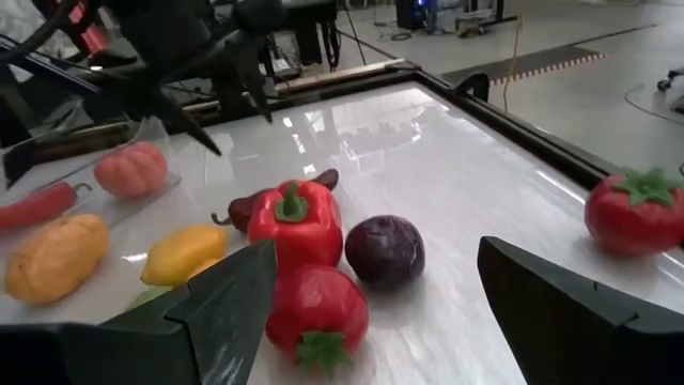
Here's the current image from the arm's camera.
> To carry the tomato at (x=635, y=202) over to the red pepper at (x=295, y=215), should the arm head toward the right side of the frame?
no
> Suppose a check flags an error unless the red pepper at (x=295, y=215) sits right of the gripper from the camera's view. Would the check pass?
no
